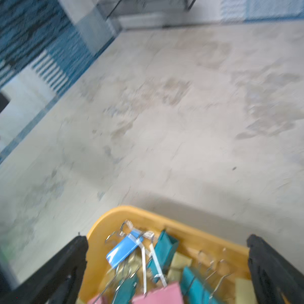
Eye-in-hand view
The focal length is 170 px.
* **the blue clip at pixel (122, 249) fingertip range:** 16.9 centimeters
